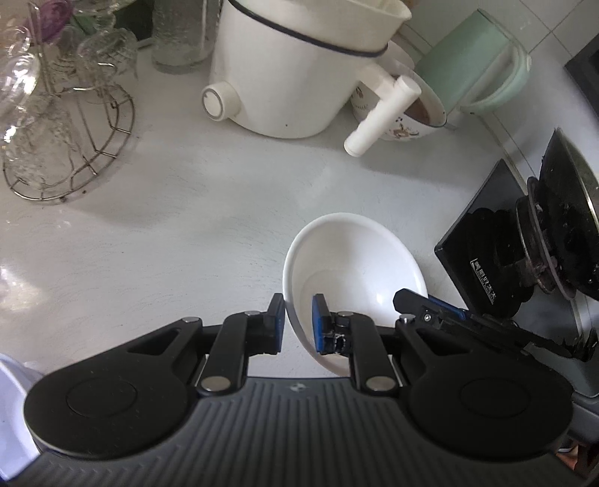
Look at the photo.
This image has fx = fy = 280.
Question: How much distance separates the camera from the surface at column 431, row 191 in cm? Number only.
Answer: 35.9

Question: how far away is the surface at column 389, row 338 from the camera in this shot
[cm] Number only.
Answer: 9.2

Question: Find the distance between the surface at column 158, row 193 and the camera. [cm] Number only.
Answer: 22.3

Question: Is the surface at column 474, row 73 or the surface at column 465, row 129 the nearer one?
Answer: surface at column 474, row 73

